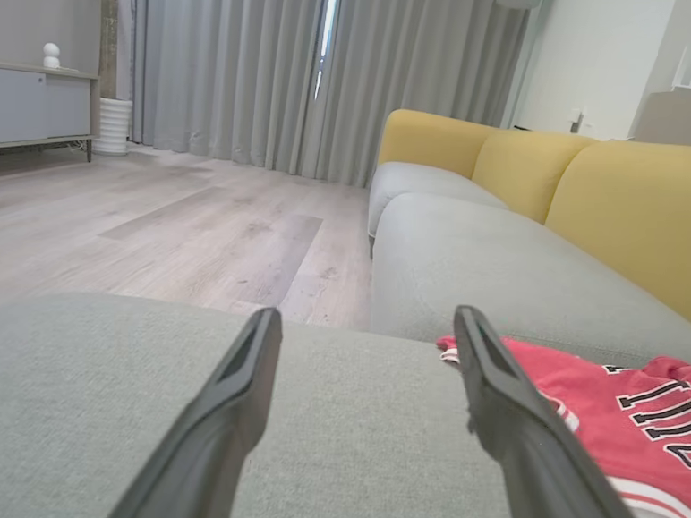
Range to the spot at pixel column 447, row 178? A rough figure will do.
around 225 cm

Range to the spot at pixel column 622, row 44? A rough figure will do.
around 190 cm

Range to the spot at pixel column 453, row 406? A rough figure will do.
around 33 cm

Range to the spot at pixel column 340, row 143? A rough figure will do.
around 362 cm

